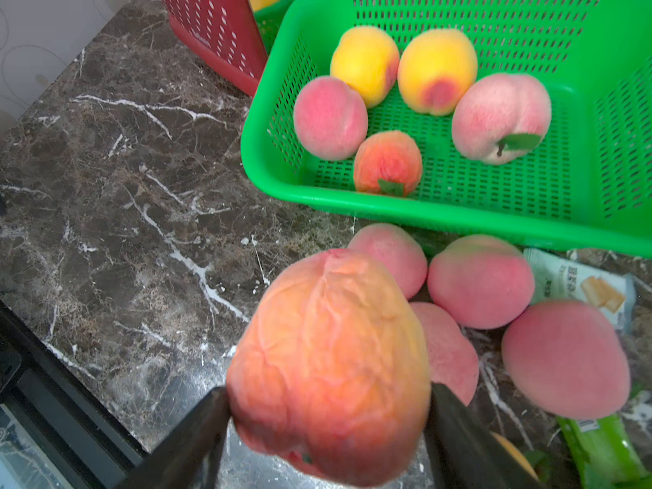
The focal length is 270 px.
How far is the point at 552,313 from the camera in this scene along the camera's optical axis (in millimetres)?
198

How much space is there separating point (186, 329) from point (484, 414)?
31.0 cm

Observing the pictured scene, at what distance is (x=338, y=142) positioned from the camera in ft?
0.925

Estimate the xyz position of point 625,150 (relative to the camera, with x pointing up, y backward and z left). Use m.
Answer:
(0.082, -0.252, -0.281)

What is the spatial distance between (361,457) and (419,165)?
9.45 inches

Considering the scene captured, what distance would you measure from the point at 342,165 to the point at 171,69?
0.350 m

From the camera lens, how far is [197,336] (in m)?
0.306

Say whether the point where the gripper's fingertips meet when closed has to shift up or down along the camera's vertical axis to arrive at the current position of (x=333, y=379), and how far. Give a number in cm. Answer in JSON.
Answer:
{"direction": "up", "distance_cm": 1.7}

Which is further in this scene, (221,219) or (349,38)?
(221,219)

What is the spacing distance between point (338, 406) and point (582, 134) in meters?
0.395

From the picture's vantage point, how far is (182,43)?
1.538ft

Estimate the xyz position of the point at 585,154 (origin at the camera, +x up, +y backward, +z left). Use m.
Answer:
(0.091, -0.292, -0.281)

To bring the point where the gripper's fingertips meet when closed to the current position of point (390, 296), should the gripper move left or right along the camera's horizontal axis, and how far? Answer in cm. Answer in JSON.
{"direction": "right", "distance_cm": 1.9}

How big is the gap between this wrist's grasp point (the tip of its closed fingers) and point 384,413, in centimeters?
3.0

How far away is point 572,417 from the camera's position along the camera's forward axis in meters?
0.193

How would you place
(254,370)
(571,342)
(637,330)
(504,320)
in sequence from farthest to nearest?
(637,330) > (504,320) > (571,342) > (254,370)

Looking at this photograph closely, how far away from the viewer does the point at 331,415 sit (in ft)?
0.233

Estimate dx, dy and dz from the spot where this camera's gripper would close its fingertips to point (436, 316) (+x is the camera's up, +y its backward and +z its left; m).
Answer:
(-0.003, -0.122, -0.086)

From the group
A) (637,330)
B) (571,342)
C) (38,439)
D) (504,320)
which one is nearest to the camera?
(571,342)

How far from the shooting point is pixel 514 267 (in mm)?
199

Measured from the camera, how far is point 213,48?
14.73 inches

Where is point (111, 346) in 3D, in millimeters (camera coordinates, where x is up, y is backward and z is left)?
(-109, -319, 249)

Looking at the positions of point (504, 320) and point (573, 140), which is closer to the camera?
point (504, 320)

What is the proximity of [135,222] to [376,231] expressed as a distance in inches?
12.84

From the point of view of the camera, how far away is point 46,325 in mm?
342

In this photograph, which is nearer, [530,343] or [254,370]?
[254,370]

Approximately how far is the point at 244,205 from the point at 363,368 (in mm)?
308
